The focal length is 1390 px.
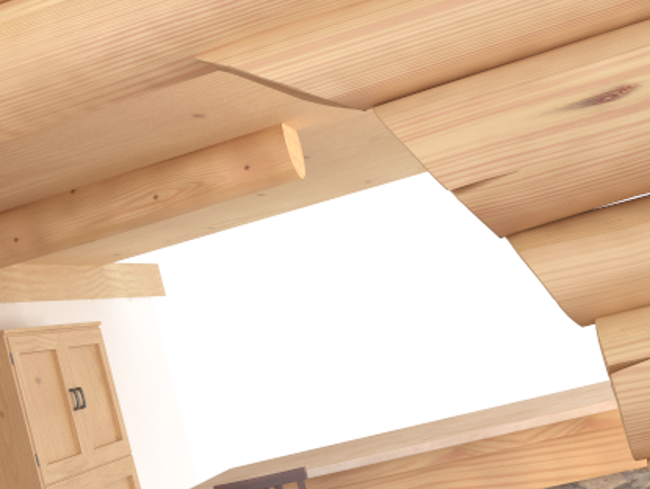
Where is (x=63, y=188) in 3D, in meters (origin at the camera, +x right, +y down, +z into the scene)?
(-1.53, -0.33, 8.10)

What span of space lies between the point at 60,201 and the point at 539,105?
14.8 ft

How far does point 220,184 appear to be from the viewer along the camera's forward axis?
8.02m

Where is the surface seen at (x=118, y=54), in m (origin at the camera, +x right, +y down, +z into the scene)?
(-0.69, -0.63, 4.63)

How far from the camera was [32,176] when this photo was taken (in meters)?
7.42

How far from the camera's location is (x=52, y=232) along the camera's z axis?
8193 mm

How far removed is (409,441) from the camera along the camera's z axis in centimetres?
619

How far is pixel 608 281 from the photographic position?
4.36 meters

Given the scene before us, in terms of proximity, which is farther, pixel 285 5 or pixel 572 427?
pixel 572 427

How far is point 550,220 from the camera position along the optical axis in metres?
4.44

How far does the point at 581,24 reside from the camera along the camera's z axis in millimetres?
4404

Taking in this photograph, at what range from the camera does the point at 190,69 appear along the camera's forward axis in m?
4.70

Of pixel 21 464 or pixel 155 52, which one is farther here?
pixel 21 464

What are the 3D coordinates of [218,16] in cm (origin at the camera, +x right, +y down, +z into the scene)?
(-35, -73, 456)

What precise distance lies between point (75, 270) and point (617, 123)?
870 centimetres

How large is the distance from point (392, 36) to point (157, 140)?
314cm

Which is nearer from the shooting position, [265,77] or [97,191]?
[265,77]

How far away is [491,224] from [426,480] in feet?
6.42

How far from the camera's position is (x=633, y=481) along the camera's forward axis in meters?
5.96

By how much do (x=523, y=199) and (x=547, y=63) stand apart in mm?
418

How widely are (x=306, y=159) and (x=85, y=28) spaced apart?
505 cm

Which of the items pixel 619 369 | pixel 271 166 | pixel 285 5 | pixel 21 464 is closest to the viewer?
pixel 619 369

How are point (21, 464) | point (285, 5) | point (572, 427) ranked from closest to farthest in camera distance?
point (285, 5) < point (572, 427) < point (21, 464)
